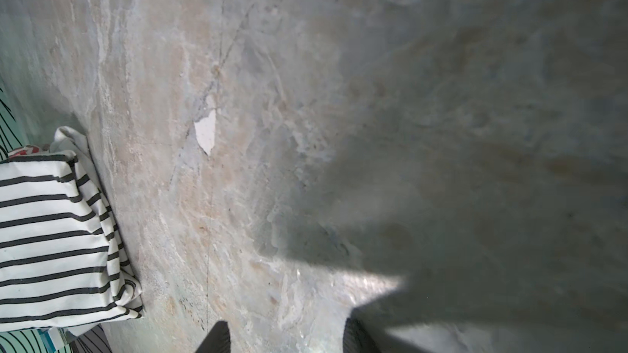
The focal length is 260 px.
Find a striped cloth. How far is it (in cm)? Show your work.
Pixel: (16, 234)
Edge pixels: (10, 159), (31, 327)
Apparent size = √((31 - 10)² + (327 - 159)²) = 169 px
Real size ≈ 17.5 cm
Depth = focal length · real size / apparent size = 260 · 17.5 / 169 = 26.9 cm
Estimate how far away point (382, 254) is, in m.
0.078
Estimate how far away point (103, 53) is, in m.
0.158
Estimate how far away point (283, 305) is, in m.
0.117
